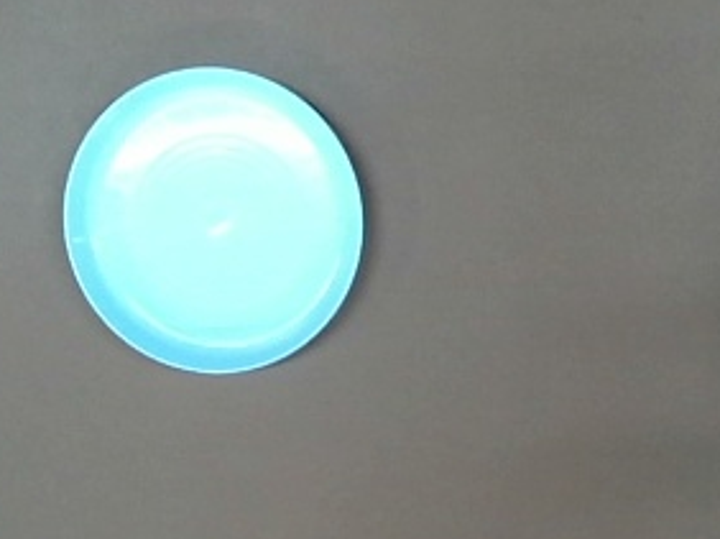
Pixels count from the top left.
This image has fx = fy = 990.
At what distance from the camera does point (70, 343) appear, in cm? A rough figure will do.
65 cm from the camera.
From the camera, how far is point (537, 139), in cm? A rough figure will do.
It's 61 cm away.
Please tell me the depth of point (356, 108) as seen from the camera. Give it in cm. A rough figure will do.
I'd say 62 cm.
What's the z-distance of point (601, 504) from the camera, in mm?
619 mm, roughly.
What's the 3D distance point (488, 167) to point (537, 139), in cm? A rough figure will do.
roughly 3 cm
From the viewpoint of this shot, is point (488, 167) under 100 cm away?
yes
